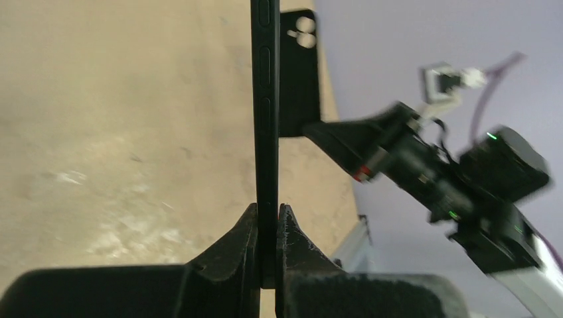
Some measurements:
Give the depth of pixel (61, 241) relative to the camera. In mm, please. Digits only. 271
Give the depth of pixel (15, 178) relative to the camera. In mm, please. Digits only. 249
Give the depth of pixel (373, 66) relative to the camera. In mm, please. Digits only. 704
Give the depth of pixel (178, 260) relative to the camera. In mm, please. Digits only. 366
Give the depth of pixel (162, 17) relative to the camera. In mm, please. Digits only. 377
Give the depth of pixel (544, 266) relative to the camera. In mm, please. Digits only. 307
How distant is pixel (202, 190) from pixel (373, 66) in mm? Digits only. 527
